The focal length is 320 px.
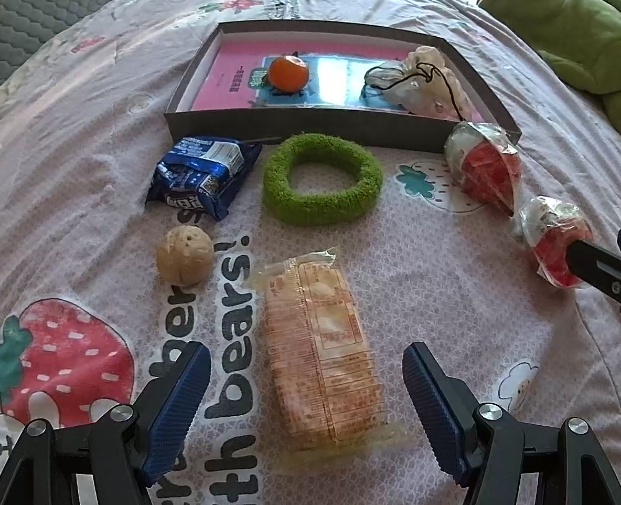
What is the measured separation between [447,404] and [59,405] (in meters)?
0.177

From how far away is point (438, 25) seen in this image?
1.486 ft

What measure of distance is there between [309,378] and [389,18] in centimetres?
57.1

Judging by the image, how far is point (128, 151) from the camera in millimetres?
225

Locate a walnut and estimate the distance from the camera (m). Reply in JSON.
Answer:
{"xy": [185, 255], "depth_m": 0.155}

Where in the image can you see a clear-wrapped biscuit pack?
[320, 358]

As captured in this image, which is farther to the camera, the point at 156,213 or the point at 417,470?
the point at 156,213

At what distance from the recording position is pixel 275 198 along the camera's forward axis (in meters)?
0.184

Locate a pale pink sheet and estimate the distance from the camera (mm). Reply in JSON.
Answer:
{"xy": [446, 269], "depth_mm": 172}

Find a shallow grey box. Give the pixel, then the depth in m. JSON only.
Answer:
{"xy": [261, 116], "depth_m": 0.220}

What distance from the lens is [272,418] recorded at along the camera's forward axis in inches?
4.94

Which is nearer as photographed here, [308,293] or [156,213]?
[308,293]

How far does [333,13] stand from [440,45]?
0.656 ft

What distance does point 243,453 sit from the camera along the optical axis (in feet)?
0.385

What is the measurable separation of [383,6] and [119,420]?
2.273 ft

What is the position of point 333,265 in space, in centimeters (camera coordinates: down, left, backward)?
(0.6, -1.0, -14.5)

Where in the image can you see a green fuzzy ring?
(321, 185)

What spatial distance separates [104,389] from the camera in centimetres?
12.6

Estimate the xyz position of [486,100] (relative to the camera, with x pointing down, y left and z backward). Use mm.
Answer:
(-162, -186, -278)

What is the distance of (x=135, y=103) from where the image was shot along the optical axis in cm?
26.1

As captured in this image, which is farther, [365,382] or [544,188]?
[544,188]

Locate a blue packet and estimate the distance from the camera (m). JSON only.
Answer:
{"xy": [202, 175], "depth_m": 0.185}

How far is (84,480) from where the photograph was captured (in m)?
0.100
